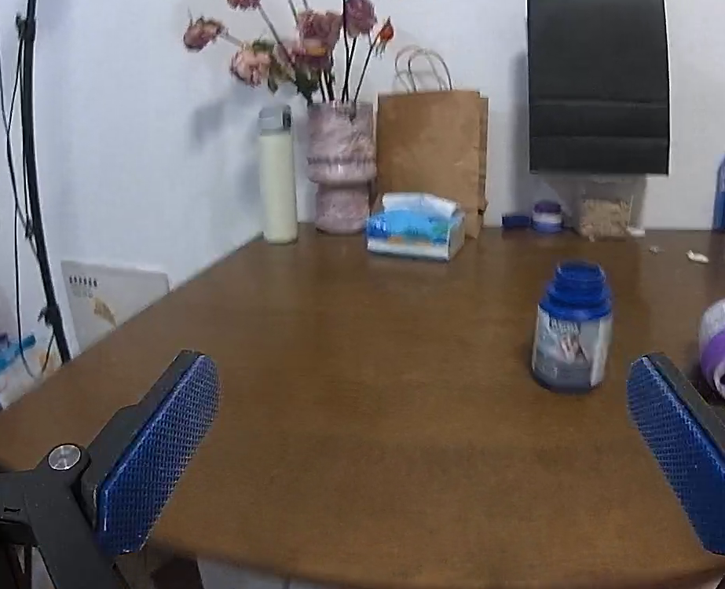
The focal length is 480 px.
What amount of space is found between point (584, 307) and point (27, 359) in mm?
1618

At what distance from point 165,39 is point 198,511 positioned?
1.04 metres

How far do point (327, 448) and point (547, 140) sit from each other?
0.65 m

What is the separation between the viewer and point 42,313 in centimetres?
84.5

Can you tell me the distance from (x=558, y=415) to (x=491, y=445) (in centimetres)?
6.5

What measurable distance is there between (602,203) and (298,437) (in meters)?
0.69

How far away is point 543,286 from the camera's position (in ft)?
1.98

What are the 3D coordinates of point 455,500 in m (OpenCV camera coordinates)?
(0.053, 0.129, 0.277)

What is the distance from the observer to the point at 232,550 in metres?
0.24

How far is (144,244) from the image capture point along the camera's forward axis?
1149mm

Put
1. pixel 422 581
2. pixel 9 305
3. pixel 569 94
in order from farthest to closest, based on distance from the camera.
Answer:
pixel 9 305
pixel 569 94
pixel 422 581

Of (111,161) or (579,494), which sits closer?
(579,494)

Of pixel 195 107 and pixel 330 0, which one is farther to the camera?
pixel 195 107

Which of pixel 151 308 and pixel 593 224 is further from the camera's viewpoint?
pixel 593 224

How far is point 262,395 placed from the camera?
15.65 inches

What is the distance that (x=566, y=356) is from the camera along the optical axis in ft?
1.18

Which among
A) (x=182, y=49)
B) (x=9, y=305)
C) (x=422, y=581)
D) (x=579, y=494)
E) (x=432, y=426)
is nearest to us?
(x=422, y=581)

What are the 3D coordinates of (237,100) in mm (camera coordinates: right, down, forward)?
(-278, -406, 961)

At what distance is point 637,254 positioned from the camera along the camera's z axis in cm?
70.3

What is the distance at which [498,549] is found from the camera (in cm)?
23.6

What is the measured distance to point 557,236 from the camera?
829mm

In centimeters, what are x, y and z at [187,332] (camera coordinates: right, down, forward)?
(-19.1, 4.6, 50.6)

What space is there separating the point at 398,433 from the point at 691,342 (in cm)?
32.0
